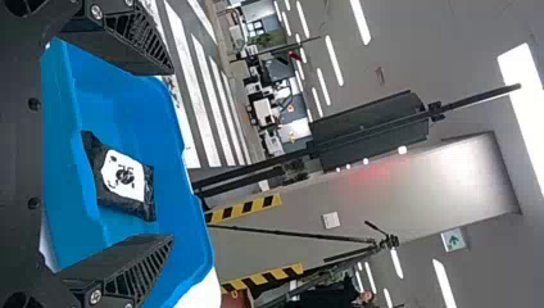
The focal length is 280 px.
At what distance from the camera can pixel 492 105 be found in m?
2.300

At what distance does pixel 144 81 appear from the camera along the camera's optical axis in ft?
1.405

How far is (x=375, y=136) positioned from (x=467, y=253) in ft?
8.745

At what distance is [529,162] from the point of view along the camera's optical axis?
2088 millimetres

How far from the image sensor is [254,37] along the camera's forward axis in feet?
29.659

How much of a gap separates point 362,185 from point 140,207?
224.7 cm

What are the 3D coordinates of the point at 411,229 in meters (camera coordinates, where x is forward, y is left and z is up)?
(2.370, -1.152, -0.654)

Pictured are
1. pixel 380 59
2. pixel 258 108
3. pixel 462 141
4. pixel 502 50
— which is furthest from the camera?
pixel 258 108

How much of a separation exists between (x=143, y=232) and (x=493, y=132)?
9.283 ft

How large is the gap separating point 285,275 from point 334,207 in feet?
2.390

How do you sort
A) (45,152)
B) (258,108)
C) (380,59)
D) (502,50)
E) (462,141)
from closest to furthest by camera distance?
(45,152) < (502,50) < (462,141) < (380,59) < (258,108)

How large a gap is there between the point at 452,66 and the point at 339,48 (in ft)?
13.498

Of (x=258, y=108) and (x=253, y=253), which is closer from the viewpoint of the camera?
(x=253, y=253)

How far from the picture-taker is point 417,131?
175.5 cm

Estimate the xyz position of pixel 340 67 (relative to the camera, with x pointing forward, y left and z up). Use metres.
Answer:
(6.804, -1.570, 2.089)

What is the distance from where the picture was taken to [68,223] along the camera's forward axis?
0.788 feet

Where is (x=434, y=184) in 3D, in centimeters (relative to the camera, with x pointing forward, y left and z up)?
(236.1, -134.5, -26.8)

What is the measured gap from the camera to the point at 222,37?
690.7 cm

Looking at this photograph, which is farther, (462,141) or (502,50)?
(462,141)

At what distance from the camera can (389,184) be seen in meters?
2.391

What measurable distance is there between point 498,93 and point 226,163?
3.394 meters

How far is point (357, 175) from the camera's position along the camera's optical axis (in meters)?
2.418

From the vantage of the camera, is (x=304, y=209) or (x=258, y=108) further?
(x=258, y=108)
